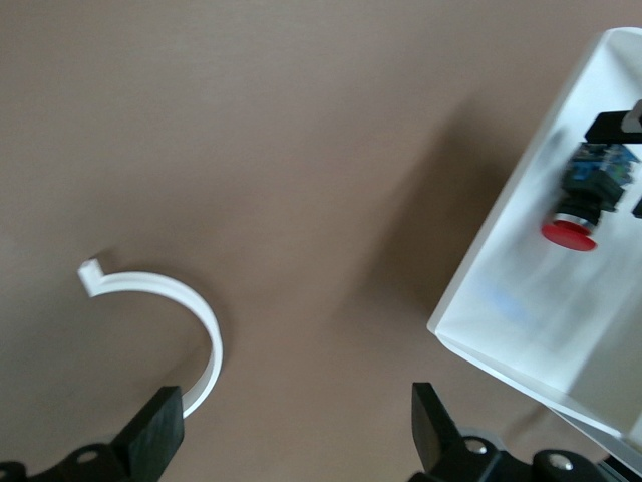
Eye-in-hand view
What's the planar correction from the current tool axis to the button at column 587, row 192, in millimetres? 197 to the right, 90 up
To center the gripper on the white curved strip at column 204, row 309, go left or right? left
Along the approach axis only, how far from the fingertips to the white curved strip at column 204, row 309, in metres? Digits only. 0.200
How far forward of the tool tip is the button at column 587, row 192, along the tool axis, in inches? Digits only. 4.7
